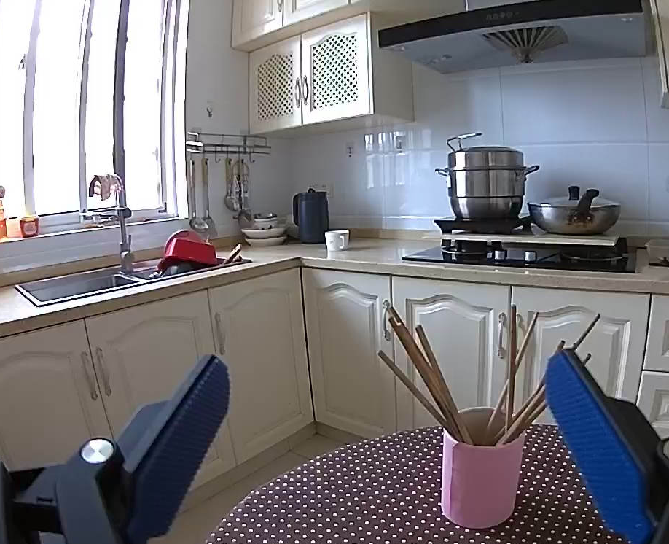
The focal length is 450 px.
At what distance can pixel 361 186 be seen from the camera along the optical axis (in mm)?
2191

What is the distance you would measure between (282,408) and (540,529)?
1385 millimetres

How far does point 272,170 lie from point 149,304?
4.163 feet

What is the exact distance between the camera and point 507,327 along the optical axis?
1.236m

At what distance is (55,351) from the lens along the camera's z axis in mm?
984

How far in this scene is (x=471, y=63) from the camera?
1610mm

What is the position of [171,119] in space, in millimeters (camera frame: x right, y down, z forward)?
(-761, -677, 1882)

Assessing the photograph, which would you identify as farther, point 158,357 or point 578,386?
point 158,357

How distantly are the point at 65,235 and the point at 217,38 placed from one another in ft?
3.894

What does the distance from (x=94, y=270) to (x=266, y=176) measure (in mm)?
1046

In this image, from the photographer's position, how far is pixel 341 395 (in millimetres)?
1705

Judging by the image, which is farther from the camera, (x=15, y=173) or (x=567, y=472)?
(x=15, y=173)

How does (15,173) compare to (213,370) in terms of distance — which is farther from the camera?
(15,173)

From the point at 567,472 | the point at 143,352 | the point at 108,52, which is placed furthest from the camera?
the point at 108,52

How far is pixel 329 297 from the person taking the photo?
1.648 m

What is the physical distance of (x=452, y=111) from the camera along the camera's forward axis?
181.8cm

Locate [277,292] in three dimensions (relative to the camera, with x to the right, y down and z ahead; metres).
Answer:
(-0.207, 0.073, 1.618)

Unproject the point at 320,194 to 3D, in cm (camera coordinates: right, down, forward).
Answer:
(-6.7, -35.2, 202.6)

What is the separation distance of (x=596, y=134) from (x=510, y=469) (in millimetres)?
1531

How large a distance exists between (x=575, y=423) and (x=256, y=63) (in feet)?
7.612

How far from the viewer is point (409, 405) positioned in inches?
59.55

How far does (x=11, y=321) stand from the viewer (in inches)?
34.94

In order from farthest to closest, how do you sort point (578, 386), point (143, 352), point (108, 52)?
1. point (108, 52)
2. point (143, 352)
3. point (578, 386)
